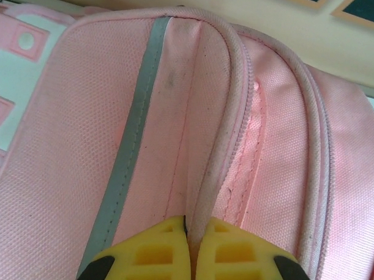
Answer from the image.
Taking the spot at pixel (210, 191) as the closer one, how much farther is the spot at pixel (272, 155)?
1.2 inches
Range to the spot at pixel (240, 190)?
4.0 inches
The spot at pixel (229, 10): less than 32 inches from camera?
Yes
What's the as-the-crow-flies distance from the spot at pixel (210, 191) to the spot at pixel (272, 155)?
1.7 inches
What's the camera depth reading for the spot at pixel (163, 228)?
3.1 inches
